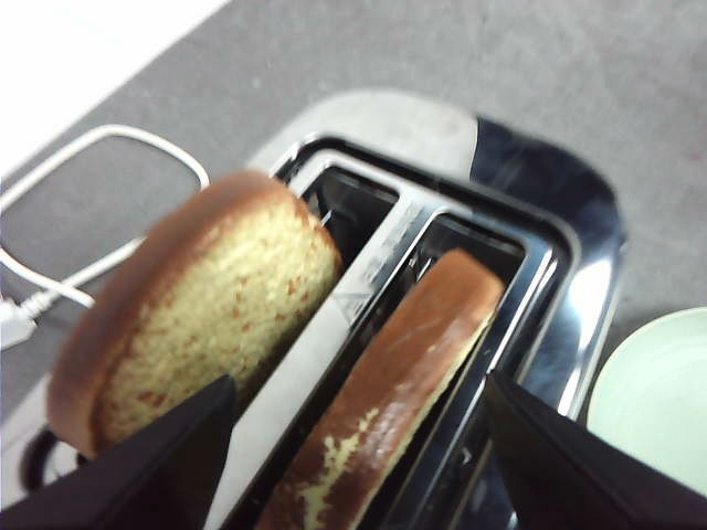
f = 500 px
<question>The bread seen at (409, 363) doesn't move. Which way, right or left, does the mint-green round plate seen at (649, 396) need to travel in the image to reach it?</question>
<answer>Left.</answer>
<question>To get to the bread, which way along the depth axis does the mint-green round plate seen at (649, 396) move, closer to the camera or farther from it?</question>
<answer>Closer.</answer>
